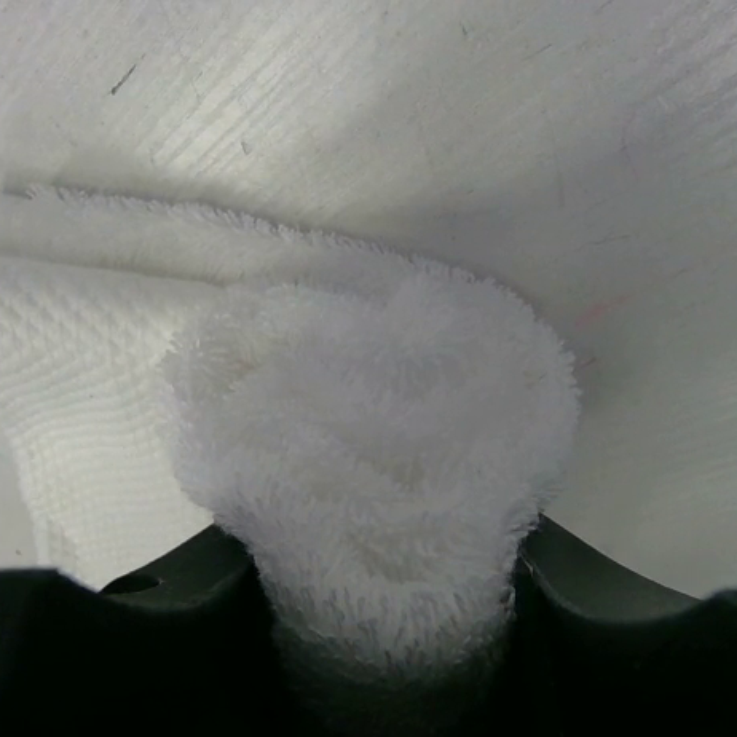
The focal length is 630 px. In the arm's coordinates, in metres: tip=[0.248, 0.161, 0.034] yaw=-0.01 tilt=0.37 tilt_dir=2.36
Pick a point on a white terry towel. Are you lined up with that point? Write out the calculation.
White terry towel: at (361, 405)
Spot straight below the gripper: (418, 402)
Offset right in the image: about -0.002 m
Offset up in the image: about 0.030 m
Image right, in the arm's axes = (cos(yaw), sin(yaw)) = (cos(-0.01), sin(-0.01)) = (1.000, -0.010)
Image up, in the arm's axes = (-sin(yaw), cos(yaw)) = (0.010, 1.000)
Move = offset right * image right + offset up * image up = -0.002 * (1.000, -0.010) + 0.030 * (0.010, 1.000) = (-0.002, 0.030) m
New position = tip + move = (0.248, 0.161) + (-0.002, 0.030) = (0.246, 0.191) m
Distance to move = sqrt((-0.002)^2 + 0.030^2) = 0.030 m
Lined up (within 0.02 m)? 0.030 >= 0.02, so no
